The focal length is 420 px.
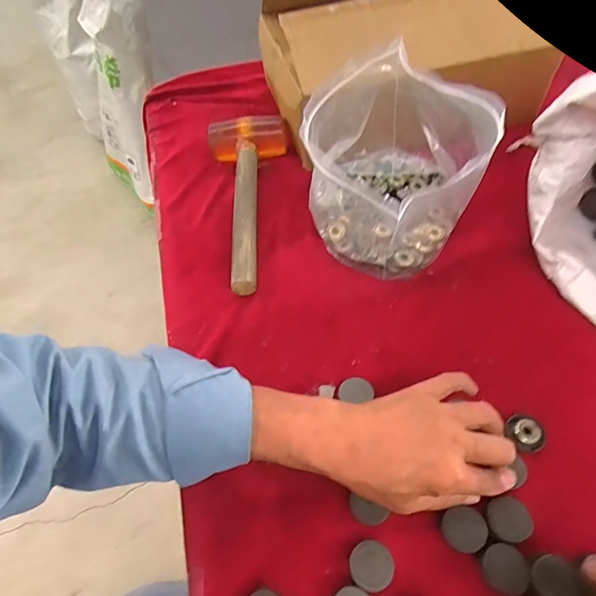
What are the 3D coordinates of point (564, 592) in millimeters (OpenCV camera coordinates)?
(190, 210, 298)

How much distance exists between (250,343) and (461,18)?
1.616ft

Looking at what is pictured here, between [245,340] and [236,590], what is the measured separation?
0.218m

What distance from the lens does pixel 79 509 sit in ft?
3.340

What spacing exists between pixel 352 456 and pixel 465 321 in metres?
0.224

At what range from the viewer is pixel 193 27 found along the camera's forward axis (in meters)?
1.096

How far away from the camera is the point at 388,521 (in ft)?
1.105

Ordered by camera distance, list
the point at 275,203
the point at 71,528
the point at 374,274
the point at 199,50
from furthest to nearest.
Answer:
1. the point at 199,50
2. the point at 71,528
3. the point at 275,203
4. the point at 374,274

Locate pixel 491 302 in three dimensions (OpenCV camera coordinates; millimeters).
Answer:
(212, 5, 458)

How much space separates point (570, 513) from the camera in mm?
344

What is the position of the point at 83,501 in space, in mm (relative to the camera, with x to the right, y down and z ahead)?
(-526, 499, 1026)

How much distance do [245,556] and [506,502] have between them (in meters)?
0.214

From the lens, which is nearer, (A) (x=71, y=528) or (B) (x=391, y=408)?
(B) (x=391, y=408)

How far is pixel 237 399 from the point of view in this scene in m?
0.318

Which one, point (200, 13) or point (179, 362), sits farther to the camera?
point (200, 13)

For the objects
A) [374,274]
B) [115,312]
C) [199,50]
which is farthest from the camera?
[115,312]

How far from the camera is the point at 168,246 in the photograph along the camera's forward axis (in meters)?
0.509

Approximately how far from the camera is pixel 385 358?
0.433 meters

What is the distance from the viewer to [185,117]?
2.292 ft

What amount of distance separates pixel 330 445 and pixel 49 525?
102.9 cm

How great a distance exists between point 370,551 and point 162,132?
0.626m

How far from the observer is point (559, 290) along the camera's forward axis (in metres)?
0.455
